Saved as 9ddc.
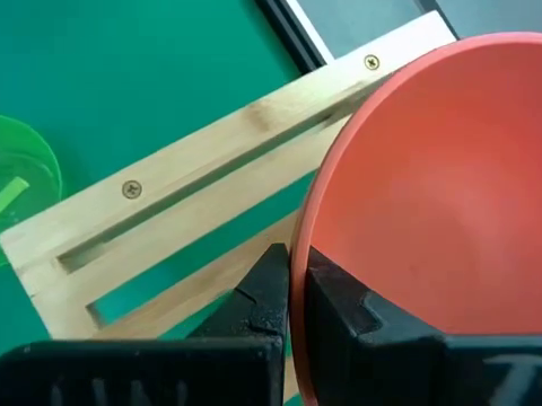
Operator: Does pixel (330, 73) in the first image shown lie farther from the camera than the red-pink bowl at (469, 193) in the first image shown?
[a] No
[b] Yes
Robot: [b]
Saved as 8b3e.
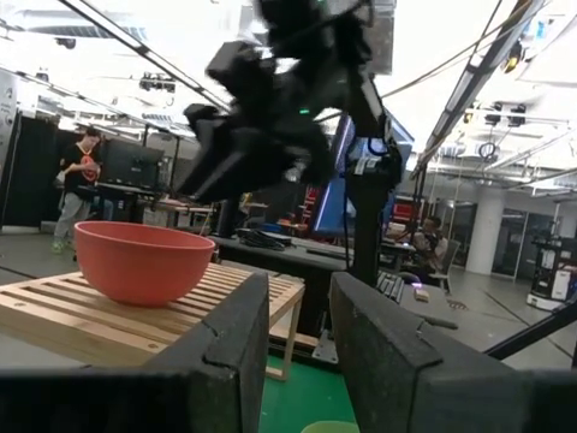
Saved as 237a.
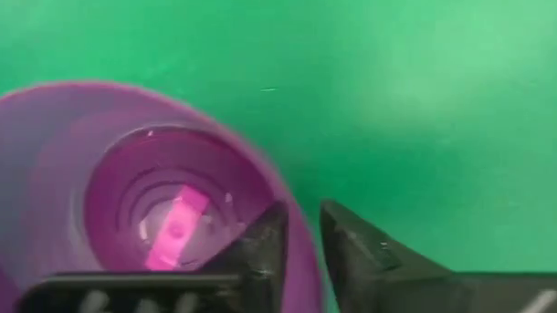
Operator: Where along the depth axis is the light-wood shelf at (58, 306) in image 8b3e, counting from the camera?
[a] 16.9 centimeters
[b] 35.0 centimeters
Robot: [b]
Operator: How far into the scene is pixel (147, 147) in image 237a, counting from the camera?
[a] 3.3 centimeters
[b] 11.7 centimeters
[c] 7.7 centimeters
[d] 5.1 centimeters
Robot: [b]
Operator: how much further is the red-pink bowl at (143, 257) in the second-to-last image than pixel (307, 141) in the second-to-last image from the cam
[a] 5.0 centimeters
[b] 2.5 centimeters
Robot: [a]
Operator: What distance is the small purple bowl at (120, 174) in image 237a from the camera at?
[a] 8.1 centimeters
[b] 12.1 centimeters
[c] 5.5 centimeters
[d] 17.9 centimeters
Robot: [b]
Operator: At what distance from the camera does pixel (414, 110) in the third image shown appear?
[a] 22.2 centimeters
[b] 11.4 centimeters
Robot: [b]
